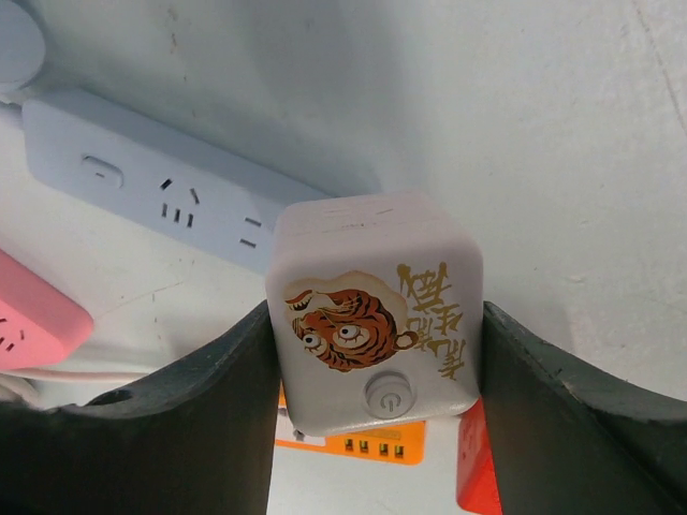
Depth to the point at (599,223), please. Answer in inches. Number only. 8.0
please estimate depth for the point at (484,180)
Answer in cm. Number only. 20.5
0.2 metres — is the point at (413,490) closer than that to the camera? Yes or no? No
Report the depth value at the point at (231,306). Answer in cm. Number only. 28.7
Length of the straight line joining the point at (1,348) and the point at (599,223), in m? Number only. 0.351
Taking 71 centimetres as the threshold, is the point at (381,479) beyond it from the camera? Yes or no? No
